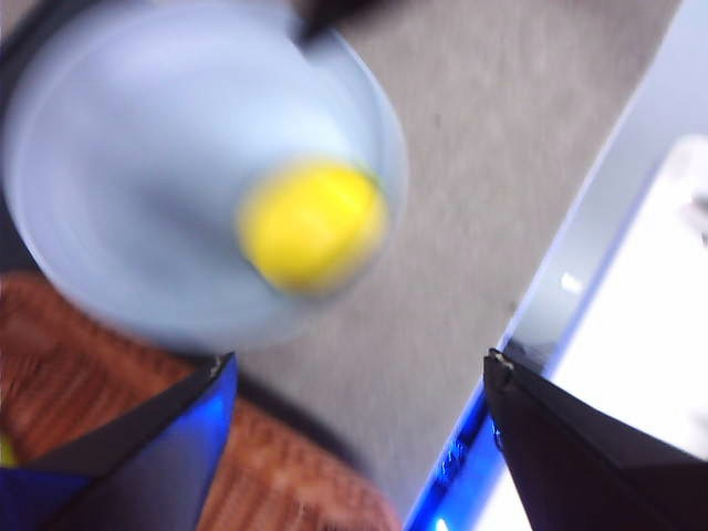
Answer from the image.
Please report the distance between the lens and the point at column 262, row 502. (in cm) Somewhere near 32.8 centimetres.
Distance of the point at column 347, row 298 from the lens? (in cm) That's 37.3 centimetres.
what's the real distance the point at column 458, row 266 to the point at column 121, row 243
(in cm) That's roughly 23.2 centimetres.
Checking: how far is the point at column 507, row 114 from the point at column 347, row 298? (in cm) About 20.2 centimetres, straight-line.
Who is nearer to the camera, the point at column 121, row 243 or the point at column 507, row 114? That's the point at column 121, row 243.
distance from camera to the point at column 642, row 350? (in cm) Looks like 36.6 centimetres.
